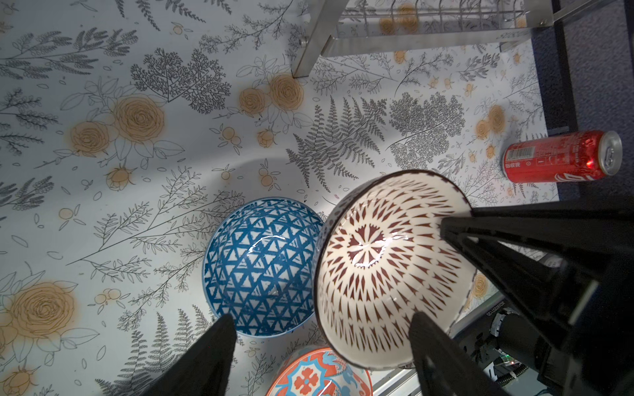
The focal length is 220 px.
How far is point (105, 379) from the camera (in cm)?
20.3
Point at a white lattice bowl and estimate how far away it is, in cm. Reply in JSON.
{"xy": [388, 271], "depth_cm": 17.3}
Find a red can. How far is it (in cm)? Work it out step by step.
Position in the image: (582, 155)
Edge pixels: (560, 135), (563, 181)
Size in pixels = √((563 − 560)² + (181 − 135)²) = 46 px
True size ≈ 6.2 cm
Distance from the camera = focal length × true size ÷ size in pixels = 220 × 6.2 ÷ 46 = 29.7 cm
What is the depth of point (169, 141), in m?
0.22
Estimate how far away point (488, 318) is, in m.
0.37
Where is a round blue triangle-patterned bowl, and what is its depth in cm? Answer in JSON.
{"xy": [261, 249], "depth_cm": 24.2}
